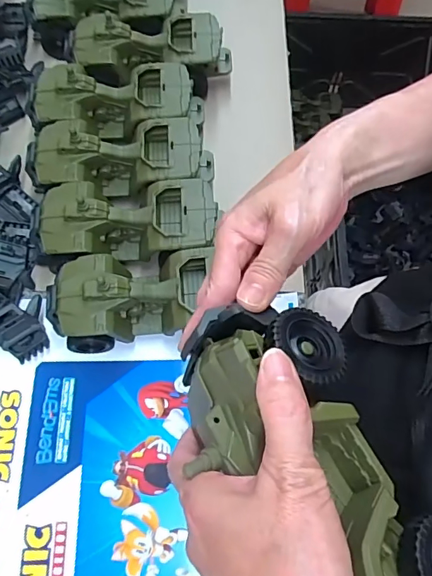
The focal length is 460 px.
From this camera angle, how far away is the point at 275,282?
261 mm

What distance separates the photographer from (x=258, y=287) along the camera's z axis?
0.847 feet

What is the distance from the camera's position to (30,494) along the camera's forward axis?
42.0cm

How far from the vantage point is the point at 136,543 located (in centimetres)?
41.0

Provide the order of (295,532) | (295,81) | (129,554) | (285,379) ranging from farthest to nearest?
(295,81) > (129,554) > (285,379) > (295,532)

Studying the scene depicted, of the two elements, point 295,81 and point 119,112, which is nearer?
point 119,112

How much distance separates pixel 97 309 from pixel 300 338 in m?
0.23

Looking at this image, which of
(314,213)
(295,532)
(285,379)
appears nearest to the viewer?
(295,532)

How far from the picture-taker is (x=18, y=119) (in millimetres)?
559

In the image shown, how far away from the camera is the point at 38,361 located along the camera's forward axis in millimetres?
463

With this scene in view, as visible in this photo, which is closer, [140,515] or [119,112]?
[140,515]

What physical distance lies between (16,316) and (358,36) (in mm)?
1144

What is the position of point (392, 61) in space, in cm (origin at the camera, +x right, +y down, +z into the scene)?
(47.9, -61.5, 125.3)

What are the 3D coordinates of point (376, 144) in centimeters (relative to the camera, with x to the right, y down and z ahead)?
(9.6, -8.6, 27.7)

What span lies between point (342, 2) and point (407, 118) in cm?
157.3

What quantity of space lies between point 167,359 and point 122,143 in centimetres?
26.4

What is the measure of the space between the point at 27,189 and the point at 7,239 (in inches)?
2.61

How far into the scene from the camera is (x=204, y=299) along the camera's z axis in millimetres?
269

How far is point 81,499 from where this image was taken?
423mm

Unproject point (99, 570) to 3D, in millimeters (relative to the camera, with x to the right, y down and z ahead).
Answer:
(-102, 247, 403)

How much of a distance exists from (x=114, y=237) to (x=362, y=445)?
33.6 cm

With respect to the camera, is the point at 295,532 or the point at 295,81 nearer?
the point at 295,532

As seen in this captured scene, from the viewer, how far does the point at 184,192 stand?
463 millimetres
